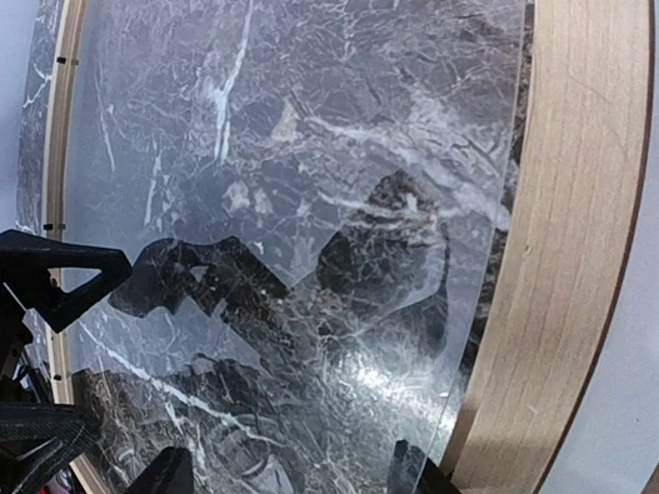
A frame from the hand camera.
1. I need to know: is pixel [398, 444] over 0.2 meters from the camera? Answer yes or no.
no
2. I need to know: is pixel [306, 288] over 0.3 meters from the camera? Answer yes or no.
no
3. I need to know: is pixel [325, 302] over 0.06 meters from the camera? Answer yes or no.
yes
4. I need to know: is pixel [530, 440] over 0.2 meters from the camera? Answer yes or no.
no
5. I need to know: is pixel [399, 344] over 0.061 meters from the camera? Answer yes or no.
yes
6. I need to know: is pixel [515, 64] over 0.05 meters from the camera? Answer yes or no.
yes
